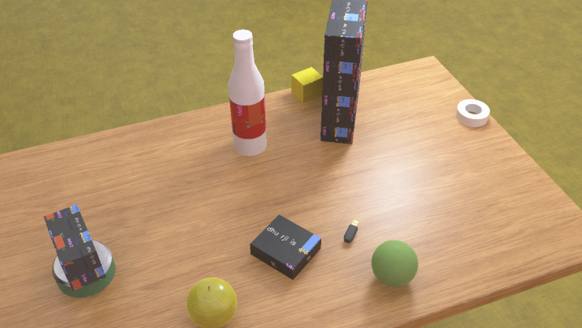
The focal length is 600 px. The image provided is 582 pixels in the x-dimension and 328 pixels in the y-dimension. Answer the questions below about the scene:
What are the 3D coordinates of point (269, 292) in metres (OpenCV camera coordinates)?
(-0.031, 0.187, 0.863)

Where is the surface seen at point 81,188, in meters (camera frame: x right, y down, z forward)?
(-0.357, 0.042, 1.015)

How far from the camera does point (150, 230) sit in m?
0.948

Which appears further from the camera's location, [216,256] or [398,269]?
[216,256]

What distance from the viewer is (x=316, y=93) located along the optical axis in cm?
118.5

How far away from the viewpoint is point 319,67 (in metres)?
2.372

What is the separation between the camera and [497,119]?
84.08 inches

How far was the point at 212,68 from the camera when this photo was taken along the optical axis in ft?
7.769

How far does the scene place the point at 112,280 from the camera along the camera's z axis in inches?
34.63

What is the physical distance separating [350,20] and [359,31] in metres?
0.036

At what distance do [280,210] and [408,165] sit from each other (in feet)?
0.807

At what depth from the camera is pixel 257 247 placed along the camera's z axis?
89.0 centimetres

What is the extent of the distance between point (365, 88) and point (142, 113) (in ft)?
3.862

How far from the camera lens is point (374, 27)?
2.586 m

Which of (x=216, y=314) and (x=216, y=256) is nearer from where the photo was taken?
(x=216, y=314)

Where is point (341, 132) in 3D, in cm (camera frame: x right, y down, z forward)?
(9.1, -5.6, 107.7)

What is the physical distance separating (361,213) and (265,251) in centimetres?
18.4

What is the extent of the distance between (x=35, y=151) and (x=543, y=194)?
0.895 m

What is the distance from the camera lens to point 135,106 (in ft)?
7.210

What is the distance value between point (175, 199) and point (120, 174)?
119 millimetres
